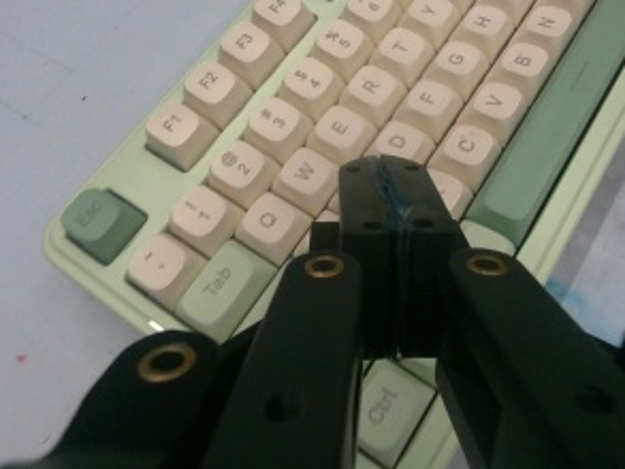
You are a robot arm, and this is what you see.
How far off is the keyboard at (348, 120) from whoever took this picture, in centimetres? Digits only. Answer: 14.8
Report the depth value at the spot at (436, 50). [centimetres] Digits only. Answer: 15.7
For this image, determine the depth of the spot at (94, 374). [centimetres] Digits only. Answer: 16.6
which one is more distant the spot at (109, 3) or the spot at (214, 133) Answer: spot at (109, 3)
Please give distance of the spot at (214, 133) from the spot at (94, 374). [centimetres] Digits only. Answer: 9.3
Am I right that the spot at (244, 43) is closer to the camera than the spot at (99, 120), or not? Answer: yes
